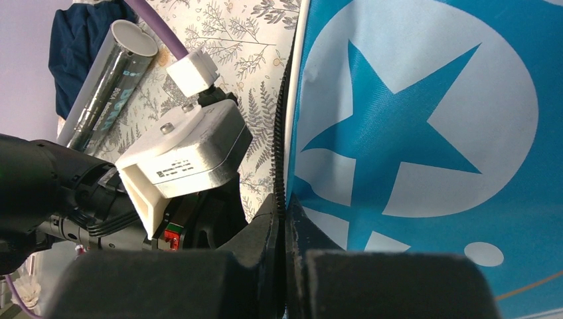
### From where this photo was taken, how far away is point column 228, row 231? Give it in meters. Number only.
0.186

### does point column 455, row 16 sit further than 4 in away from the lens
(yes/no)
yes

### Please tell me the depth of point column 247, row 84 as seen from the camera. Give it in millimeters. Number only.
337

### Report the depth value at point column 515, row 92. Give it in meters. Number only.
0.177

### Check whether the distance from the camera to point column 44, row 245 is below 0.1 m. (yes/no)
no

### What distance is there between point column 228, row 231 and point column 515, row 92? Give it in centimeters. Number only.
20.1

